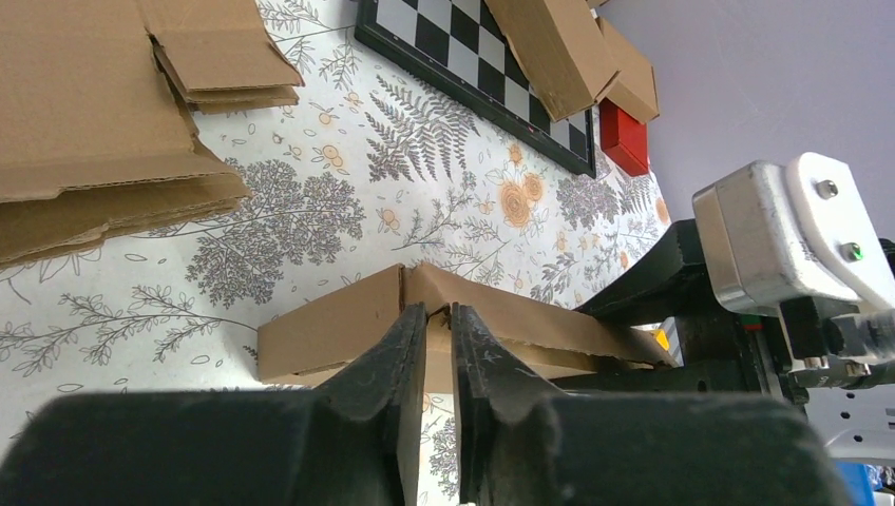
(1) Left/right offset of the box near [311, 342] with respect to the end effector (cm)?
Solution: Left: 6.1 cm
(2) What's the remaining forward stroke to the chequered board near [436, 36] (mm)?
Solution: 299 mm
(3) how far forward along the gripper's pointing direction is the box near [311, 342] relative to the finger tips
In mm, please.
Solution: 22 mm
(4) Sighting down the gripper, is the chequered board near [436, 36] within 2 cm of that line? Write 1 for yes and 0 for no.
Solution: 0
